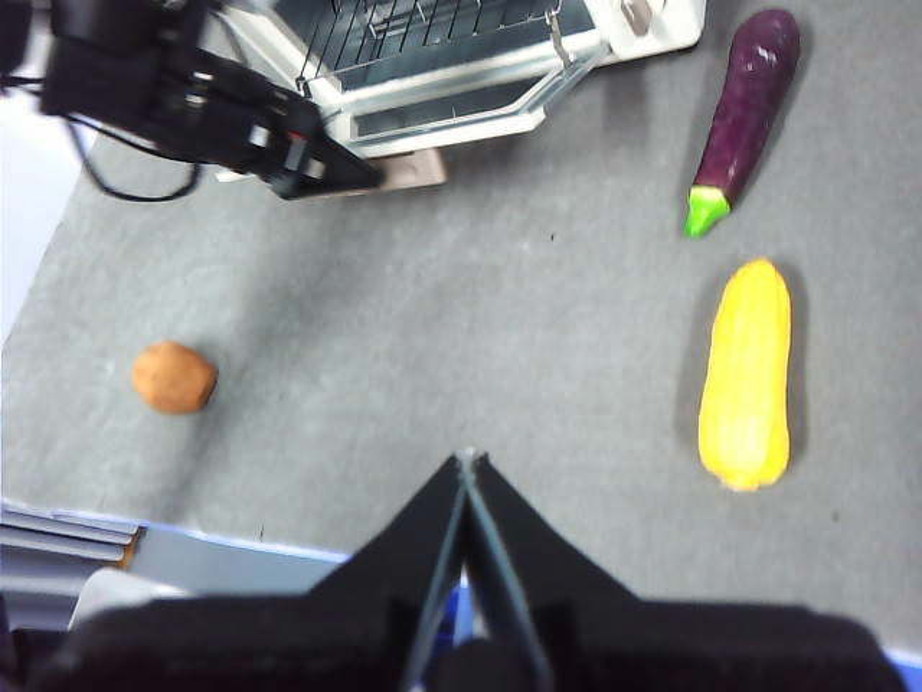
What's the distance between the gripper's fingertips and the eggplant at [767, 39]? Reply in plain English.
Answer: Distance from the fingertips to the eggplant: 16.3 in.
